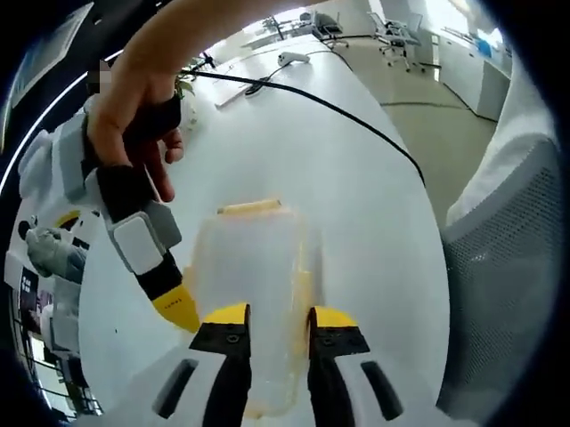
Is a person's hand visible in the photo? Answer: Yes, at the upper left.
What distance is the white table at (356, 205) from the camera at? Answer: ~21.1cm
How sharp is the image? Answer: The image is rather soft and blurry, with little fine detail.
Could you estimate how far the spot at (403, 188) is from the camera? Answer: ~19.6cm
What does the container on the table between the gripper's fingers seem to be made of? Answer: It seems to be made of translucent plastic.
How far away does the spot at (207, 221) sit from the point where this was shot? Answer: ~28.5cm
